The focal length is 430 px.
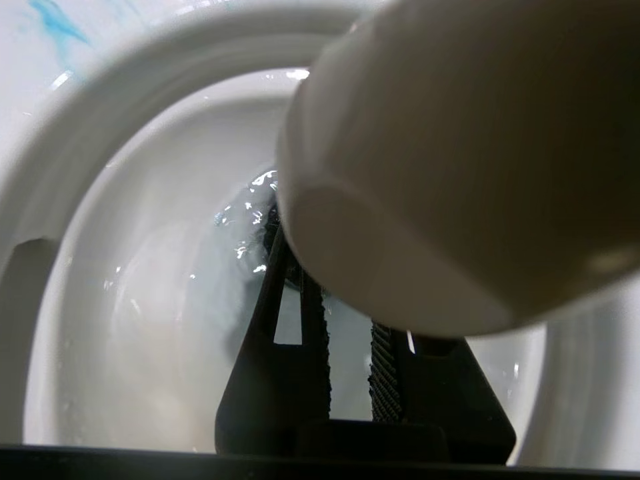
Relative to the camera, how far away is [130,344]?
0.294 meters

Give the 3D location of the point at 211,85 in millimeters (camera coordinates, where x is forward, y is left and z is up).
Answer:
(232, 59, 84)

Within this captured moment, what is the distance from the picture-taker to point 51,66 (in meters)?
0.173

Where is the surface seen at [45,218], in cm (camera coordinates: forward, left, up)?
(21.1, 13.9, 1.1)

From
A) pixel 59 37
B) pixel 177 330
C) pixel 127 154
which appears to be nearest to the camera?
pixel 59 37

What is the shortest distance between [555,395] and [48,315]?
0.279m

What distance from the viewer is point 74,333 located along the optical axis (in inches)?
10.08

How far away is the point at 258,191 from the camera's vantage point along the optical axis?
1.073ft

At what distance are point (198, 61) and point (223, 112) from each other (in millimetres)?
49

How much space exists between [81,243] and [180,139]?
0.084 meters

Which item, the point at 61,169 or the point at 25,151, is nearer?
the point at 25,151

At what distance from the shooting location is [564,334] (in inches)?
8.92

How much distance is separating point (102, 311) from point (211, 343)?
88mm

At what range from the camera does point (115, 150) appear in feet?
0.748

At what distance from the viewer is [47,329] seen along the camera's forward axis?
0.783 feet

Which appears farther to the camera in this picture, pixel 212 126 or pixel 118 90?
pixel 212 126

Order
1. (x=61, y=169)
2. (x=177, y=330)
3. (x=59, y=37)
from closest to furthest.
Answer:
1. (x=59, y=37)
2. (x=61, y=169)
3. (x=177, y=330)

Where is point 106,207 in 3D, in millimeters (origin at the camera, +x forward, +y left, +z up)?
(250, 127, 19)

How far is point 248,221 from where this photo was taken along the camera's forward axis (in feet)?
1.112

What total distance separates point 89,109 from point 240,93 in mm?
81

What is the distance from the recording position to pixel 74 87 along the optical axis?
0.176 m

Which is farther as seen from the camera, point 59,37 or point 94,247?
point 94,247

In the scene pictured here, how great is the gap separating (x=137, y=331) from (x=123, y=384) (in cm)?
3.7
